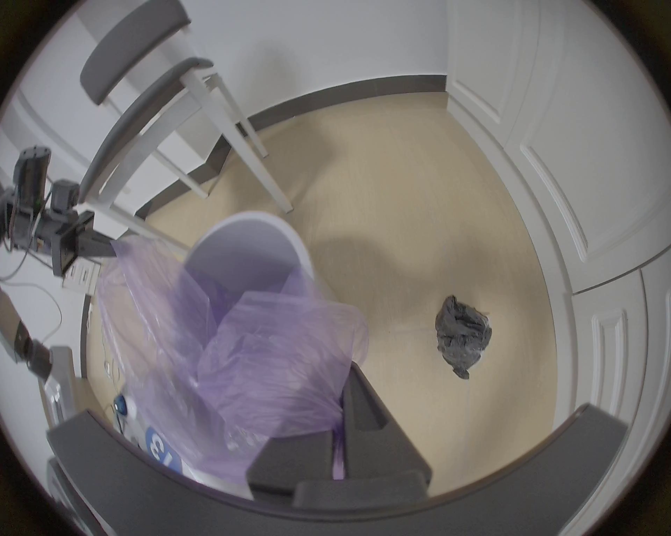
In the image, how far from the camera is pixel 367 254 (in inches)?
16.23

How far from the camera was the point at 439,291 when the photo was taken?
0.348 m

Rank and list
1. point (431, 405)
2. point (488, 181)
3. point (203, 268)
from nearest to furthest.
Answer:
point (203, 268) → point (431, 405) → point (488, 181)

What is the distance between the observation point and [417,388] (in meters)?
0.297

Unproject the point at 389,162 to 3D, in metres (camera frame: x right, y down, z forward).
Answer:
(0.164, -0.323, 0.488)

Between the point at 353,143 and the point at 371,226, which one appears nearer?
the point at 371,226

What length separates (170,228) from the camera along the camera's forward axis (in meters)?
0.700

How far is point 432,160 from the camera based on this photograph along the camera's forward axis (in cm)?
45.7

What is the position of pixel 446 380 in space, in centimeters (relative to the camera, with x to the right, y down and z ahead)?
(22.0, 22.1, 28.7)

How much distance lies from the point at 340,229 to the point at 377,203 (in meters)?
0.119

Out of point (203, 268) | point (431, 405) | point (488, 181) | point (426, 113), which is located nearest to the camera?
point (203, 268)

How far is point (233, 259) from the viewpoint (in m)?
0.269

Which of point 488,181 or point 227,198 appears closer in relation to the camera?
point 488,181

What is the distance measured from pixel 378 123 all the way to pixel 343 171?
29.9 centimetres

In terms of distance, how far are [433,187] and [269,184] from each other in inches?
16.76

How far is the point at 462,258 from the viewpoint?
354mm

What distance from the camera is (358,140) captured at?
55.4cm

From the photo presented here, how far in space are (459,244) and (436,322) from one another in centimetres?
22.8

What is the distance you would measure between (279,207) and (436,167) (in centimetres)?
48.8

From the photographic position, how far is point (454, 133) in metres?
0.473

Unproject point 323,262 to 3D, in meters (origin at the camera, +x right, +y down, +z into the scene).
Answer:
(-0.028, -0.015, 0.433)

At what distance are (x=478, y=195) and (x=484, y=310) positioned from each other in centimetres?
30.6

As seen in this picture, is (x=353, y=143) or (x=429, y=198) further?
(x=353, y=143)
